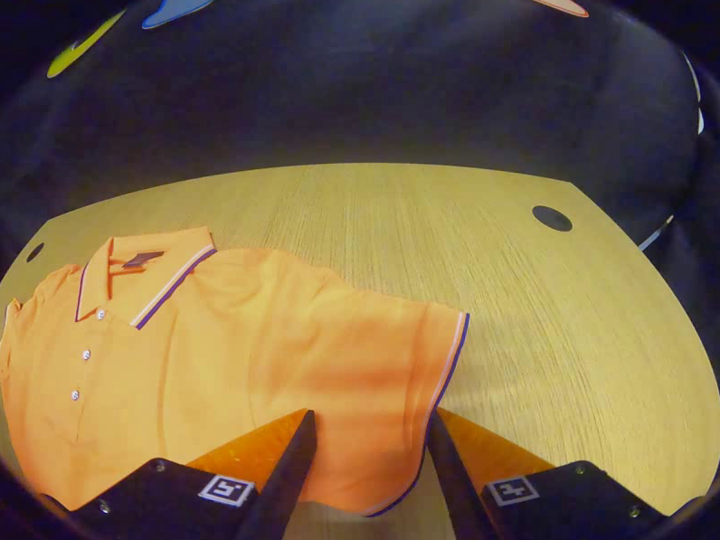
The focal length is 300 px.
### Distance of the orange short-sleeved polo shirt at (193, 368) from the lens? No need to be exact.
157 millimetres

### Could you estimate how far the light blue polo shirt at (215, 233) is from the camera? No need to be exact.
I can't answer that: there isn't a light blue polo shirt in the photo.

